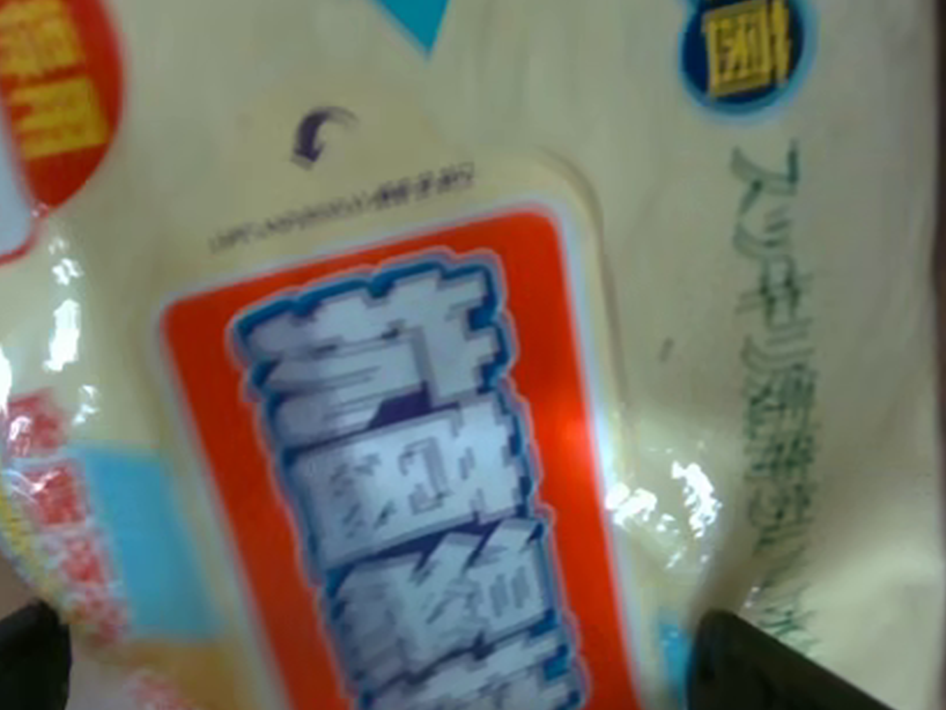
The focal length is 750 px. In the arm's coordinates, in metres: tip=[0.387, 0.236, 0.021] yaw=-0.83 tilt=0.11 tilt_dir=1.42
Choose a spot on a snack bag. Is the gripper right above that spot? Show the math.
Snack bag: pixel (378, 267)
Spot straight below the gripper: (373, 647)
Offset right in the image: about 0.000 m
Offset up in the image: about 0.049 m
Image right, in the arm's axes = (cos(yaw), sin(yaw)) = (cos(-0.83), sin(-0.83)) = (0.675, -0.738)
Image up, in the arm's axes = (-sin(yaw), cos(yaw)) = (0.738, 0.675)
Move = offset right * image right + offset up * image up = 0.000 * (0.675, -0.738) + 0.049 * (0.738, 0.675) = (0.036, 0.033) m
New position = tip + move = (0.387, 0.236) + (0.036, 0.033) = (0.423, 0.269) m
Distance to move = sqrt(0.036^2 + 0.033^2) = 0.049 m
Lined up (within 0.02 m)? 0.049 >= 0.02, so no
